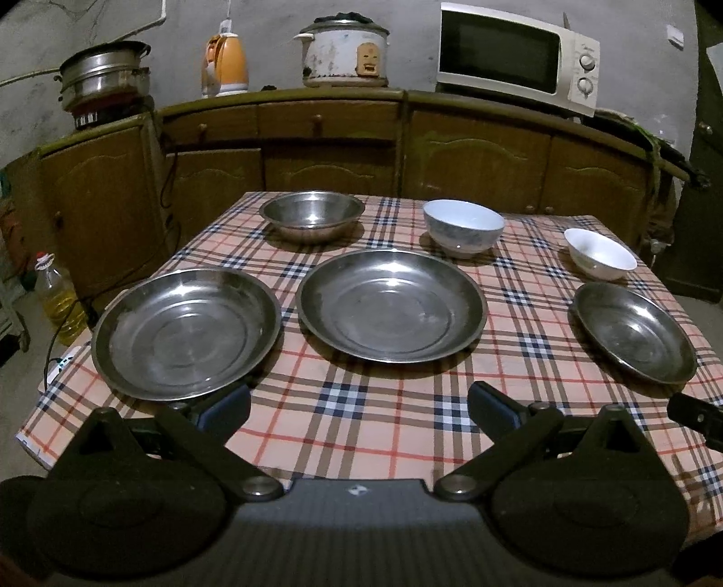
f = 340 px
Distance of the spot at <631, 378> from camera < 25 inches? Yes
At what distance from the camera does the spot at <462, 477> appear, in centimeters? 6.3 centimeters
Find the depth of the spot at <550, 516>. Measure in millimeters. 46 millimeters
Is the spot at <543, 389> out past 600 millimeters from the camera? No
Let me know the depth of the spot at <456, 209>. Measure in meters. 0.521 meters
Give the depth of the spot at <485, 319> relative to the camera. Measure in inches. 13.4 inches
